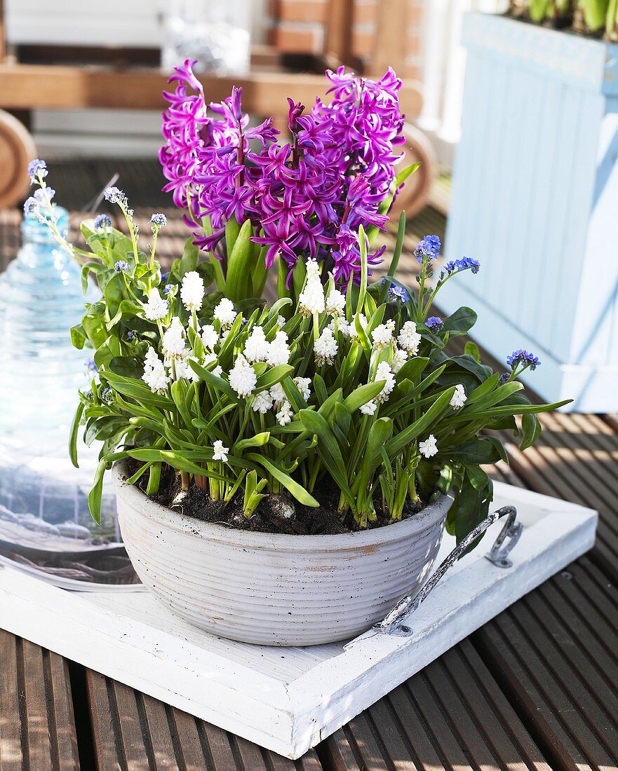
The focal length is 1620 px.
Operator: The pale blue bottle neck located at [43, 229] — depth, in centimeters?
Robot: 177.0
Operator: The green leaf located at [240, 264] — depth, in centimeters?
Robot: 148.2
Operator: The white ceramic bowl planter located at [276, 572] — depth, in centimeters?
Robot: 137.0
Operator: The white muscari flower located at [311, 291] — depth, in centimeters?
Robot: 135.5
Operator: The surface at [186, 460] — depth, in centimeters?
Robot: 136.5
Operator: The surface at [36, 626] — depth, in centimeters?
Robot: 146.9
